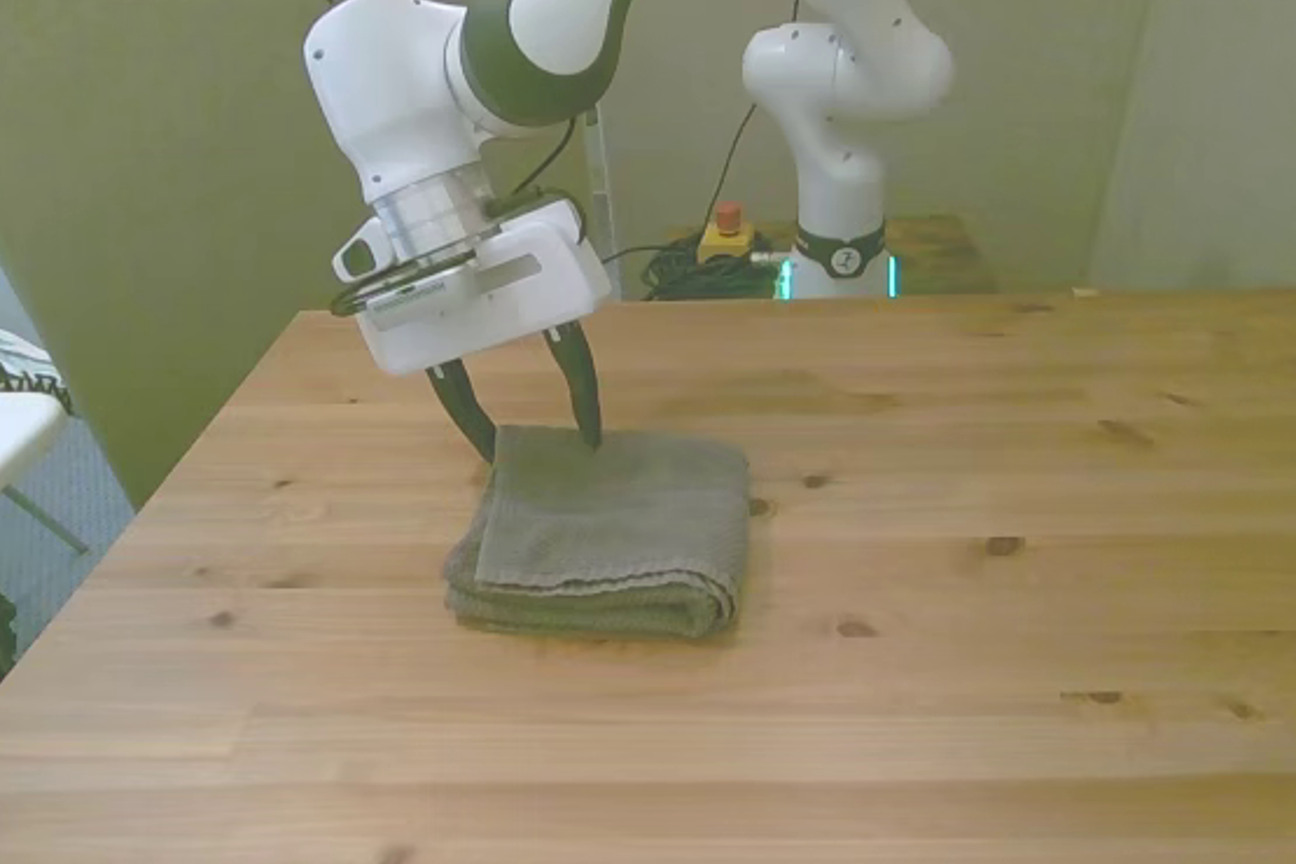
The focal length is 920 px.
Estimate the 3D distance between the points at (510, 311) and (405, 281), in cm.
8.2
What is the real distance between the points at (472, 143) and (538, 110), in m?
0.09
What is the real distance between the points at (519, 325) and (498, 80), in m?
0.17
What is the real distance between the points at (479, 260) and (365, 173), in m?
0.09
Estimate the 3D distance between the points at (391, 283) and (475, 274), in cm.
6.4
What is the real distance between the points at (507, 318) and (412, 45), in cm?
19.4
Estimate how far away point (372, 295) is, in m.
0.68
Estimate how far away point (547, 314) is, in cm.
65.0
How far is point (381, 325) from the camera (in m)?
0.70
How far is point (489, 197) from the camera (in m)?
0.65
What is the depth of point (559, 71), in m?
0.57
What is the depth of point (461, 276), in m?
0.66
